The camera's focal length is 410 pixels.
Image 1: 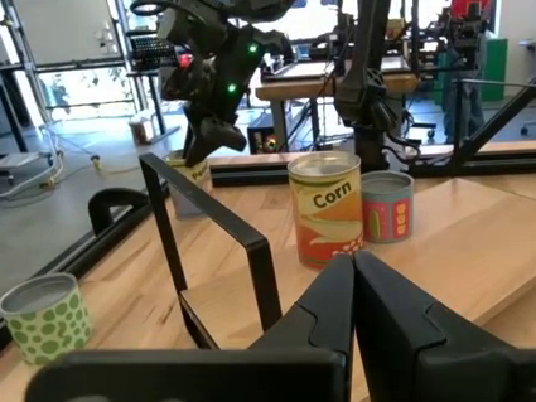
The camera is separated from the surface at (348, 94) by 0.65 m.
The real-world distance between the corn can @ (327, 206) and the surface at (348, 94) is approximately 0.35 m.
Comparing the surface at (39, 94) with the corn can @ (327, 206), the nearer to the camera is the corn can @ (327, 206).
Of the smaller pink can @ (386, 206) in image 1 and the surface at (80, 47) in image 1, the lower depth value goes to the smaller pink can @ (386, 206) in image 1.
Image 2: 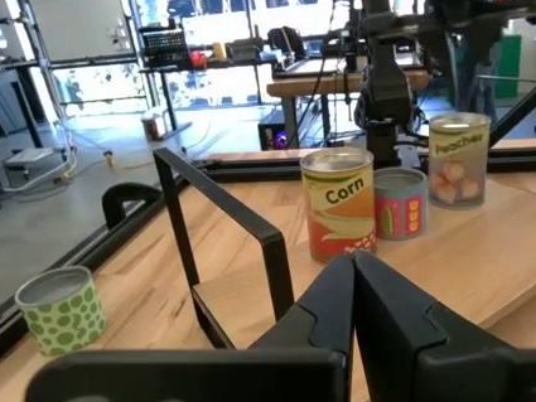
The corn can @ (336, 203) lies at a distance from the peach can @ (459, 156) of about 0.17 m.
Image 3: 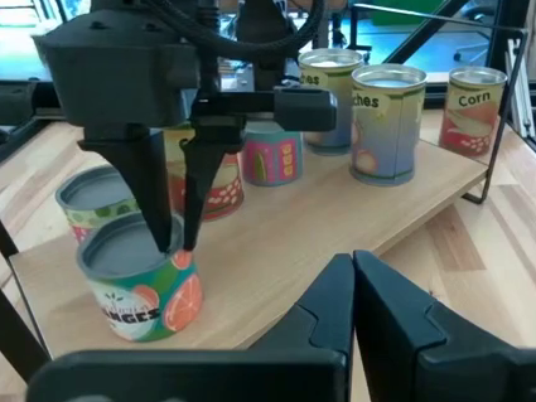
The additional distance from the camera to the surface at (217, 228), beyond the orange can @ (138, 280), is 0.12 m.
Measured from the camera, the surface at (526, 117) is 0.53 m away.
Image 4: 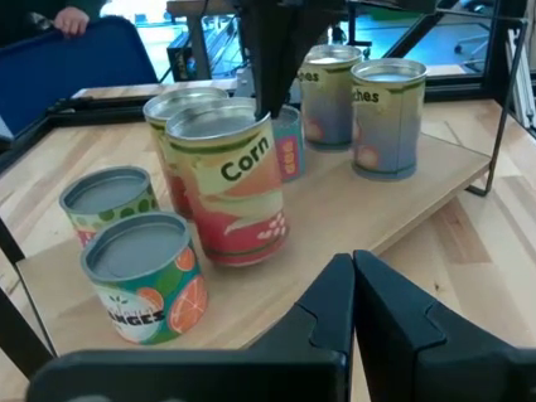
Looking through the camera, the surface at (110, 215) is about 0.30 m away.
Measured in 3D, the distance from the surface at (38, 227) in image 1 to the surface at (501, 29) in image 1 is 4.02 m.
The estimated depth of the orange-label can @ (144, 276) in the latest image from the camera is 0.24 m.
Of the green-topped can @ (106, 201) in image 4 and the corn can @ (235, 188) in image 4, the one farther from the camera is the green-topped can.
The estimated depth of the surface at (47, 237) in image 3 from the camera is 0.44 m.
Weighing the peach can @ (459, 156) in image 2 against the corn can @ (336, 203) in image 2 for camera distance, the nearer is the corn can.
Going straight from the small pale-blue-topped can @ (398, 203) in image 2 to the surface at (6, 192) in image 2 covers 3.65 m.
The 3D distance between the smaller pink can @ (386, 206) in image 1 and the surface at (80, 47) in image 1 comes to 4.14 m.
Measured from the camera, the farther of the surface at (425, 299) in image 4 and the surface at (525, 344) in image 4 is the surface at (525, 344) in image 4.
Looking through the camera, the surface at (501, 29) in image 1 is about 3.45 m away.
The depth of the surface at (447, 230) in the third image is 0.39 m.
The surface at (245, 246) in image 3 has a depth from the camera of 0.33 m.
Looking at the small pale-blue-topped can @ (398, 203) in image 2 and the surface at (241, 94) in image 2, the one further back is the surface at (241, 94) in image 2.
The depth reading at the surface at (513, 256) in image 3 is 0.35 m.
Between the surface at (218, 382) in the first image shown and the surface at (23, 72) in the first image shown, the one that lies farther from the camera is the surface at (23, 72) in the first image shown.
